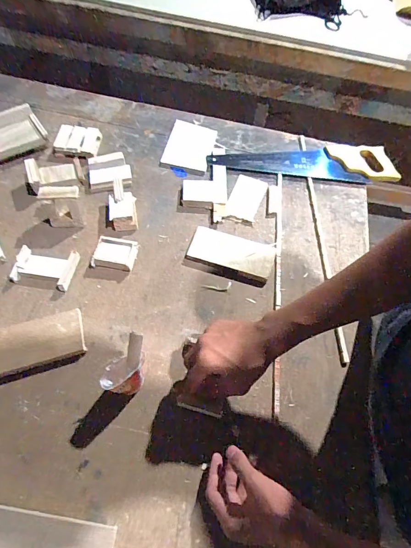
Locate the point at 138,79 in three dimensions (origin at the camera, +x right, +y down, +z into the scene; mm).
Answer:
(-268, -783, 1382)

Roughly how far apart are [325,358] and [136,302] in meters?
0.318

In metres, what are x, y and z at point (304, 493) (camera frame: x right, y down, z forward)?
(0.129, 0.286, 0.449)

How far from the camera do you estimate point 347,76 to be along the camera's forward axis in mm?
1115

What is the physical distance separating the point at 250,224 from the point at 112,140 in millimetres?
363

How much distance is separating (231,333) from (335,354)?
0.204 metres

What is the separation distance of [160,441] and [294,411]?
199mm

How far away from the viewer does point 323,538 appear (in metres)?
0.351

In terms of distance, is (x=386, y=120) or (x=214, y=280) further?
(x=386, y=120)

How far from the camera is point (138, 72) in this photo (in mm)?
1348

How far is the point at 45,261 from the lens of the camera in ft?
1.918

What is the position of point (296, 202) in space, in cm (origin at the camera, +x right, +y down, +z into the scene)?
(18.3, -14.4, 69.5)

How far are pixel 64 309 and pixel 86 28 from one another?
3.915 ft

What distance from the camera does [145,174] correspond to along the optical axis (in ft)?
2.328

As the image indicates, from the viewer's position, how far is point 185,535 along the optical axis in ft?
1.420

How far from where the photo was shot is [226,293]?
0.591 metres

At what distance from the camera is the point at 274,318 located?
43.0cm

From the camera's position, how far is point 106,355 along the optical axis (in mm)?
533

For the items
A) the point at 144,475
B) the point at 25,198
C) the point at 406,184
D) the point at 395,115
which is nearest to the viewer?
the point at 144,475

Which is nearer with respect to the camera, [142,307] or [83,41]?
[142,307]

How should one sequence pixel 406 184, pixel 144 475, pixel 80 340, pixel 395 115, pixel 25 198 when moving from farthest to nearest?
1. pixel 406 184
2. pixel 395 115
3. pixel 25 198
4. pixel 80 340
5. pixel 144 475

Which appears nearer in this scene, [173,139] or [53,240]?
[53,240]

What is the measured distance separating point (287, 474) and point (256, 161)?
0.568 m
